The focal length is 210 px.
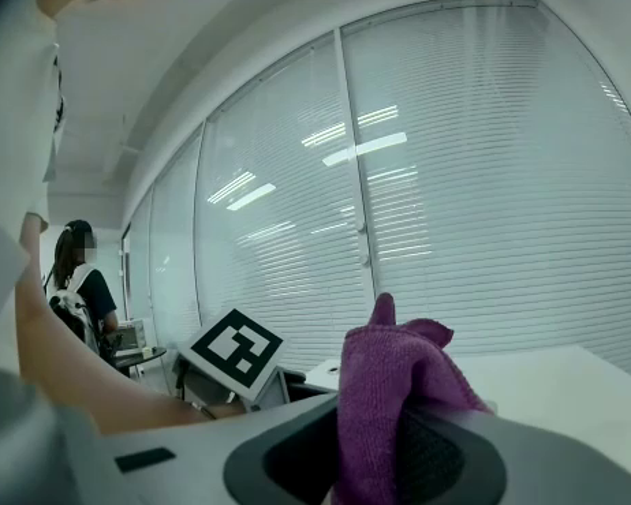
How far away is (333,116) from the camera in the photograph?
79.1cm

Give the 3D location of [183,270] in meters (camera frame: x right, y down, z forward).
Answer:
(-0.909, 0.100, 1.361)

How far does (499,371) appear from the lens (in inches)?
12.58

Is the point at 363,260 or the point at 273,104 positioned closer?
the point at 363,260

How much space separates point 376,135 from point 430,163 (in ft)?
0.745

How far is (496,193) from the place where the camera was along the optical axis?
449 millimetres

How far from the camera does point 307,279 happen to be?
777mm

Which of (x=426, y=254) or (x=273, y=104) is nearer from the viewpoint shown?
(x=426, y=254)

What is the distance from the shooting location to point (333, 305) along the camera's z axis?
0.710 metres

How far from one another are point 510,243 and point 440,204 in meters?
0.237

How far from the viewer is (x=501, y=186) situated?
44.1 centimetres

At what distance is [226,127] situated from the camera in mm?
1261

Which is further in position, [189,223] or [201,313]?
[189,223]

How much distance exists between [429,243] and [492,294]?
0.241m

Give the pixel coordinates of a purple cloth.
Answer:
(385,427)

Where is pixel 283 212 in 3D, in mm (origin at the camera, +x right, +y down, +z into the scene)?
(-134, -166, 875)

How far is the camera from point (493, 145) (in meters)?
0.457

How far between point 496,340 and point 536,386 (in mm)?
206

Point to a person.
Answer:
(81, 285)
